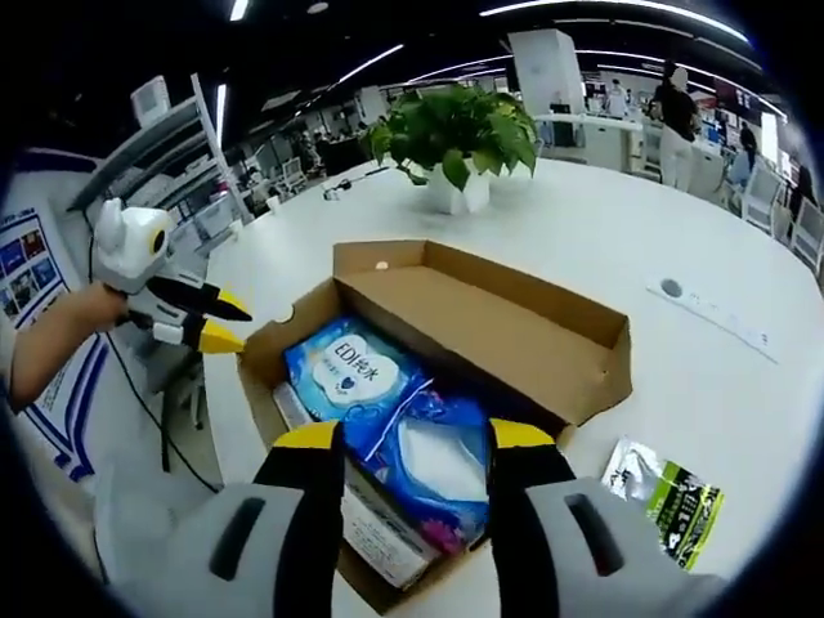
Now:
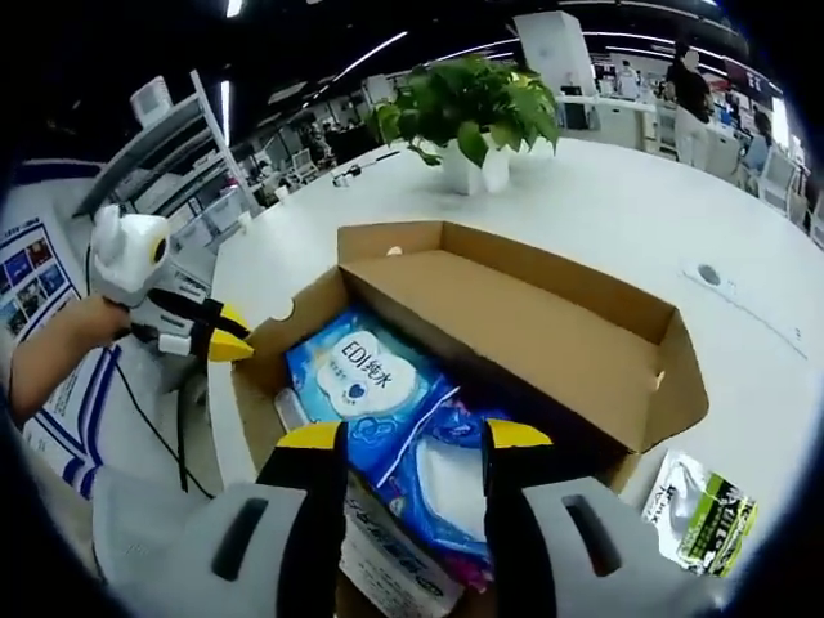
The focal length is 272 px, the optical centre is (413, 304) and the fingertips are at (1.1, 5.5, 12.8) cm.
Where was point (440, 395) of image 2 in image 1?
[418, 385]
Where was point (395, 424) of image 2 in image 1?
[380, 409]
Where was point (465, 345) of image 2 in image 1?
[442, 346]
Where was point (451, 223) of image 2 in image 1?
[433, 242]
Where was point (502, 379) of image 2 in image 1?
[470, 371]
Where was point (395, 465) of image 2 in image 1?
[381, 442]
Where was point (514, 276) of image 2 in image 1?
[487, 290]
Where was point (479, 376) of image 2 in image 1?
[451, 370]
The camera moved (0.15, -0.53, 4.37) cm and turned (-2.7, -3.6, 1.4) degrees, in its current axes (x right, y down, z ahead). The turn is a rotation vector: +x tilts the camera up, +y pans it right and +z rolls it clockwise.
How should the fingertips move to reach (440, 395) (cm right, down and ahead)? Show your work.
In image 1: (418, 385)
Lens distortion: small
Corrected for the turn = (418, 385) rotated by (2.7, 3.6, -1.4) degrees = (437, 371)
Disparity in y = 371 - 395 = -24 px
Pixels from centre = 371 - 304 = 67 px
Depth = (focal length * move down - pixels from centre * move ahead) / disparity = (272 * (-0.53) - 67 * 4.37) / (-24) = (-144.16 - 292.79) / (-24) = -436.95 / (-24) = 18.2 cm
Right of the camera ~ 1.9 cm
Down from the camera ~ 6.4 cm
Offset = (right, down, depth) - fingertips = (1.9, 6.4, 18.2) - (1.1, 5.5, 12.8) = (0.8, 0.9, 5.4) cm
If I closed now, would that point be between the fingertips? no
